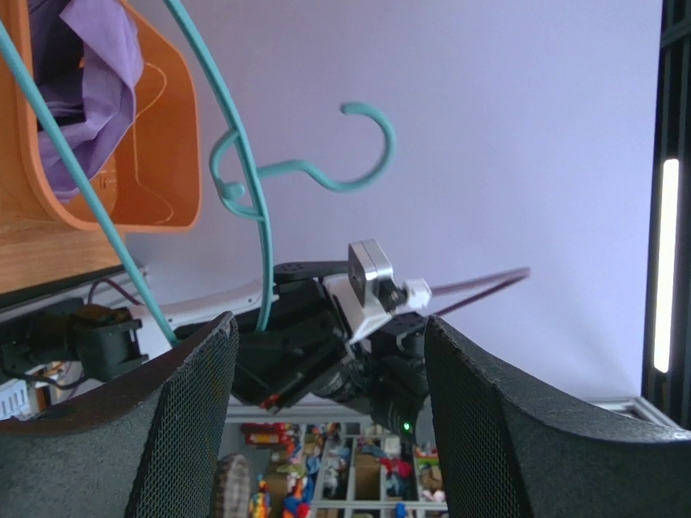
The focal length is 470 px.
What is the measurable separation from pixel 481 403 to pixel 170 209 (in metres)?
0.738

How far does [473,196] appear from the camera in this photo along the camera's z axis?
2.707ft

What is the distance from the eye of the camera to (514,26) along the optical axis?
78.1 centimetres

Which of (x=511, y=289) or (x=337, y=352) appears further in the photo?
(x=511, y=289)

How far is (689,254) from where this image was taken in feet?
8.211

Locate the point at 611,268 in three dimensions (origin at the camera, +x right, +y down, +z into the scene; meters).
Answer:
(0.468, 0.017, 0.831)

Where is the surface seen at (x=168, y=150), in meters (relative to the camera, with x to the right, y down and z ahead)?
(-0.292, -0.178, 0.762)

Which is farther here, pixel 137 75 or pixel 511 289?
pixel 511 289

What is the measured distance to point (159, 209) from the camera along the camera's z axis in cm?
75.0

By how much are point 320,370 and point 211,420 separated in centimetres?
25.1

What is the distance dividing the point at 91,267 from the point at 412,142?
572 mm

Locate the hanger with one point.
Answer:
(245, 162)

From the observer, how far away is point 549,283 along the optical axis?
0.840 meters

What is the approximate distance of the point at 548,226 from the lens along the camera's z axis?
0.826 m

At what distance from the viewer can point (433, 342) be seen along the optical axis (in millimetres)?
133

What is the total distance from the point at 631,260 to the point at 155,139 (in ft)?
2.761

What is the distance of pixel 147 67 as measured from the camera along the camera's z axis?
71.0 centimetres

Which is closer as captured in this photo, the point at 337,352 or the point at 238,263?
the point at 337,352
